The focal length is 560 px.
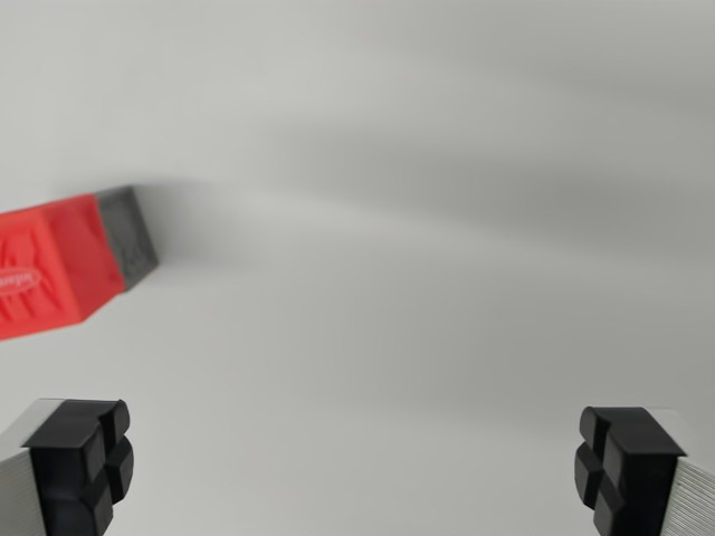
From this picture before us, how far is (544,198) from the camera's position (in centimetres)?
35.5

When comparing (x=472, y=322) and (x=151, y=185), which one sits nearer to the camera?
(x=151, y=185)

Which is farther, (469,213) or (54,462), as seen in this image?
(469,213)

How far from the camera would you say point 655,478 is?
90 mm

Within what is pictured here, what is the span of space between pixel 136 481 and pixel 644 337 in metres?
0.365

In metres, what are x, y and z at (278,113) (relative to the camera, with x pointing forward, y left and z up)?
(0.339, 0.052, 0.094)

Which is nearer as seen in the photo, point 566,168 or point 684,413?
point 566,168

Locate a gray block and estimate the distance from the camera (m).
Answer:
(130, 228), 0.335 m

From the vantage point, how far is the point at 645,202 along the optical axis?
35.6cm

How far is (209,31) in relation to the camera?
327 mm

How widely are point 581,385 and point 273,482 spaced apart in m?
0.227

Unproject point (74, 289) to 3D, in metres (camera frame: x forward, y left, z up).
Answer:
(0.258, 0.132, -0.009)

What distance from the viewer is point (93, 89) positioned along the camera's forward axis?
0.335 meters

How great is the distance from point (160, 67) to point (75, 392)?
22.2 cm

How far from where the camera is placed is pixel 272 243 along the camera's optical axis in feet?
1.182

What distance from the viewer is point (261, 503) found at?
16.23 inches

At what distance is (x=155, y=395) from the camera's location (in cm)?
38.8

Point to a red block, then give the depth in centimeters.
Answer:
(56,274), 25.3 centimeters

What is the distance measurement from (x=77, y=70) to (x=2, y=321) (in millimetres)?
157
